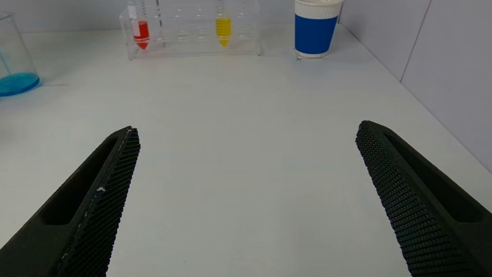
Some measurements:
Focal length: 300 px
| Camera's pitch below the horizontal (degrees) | 38° |
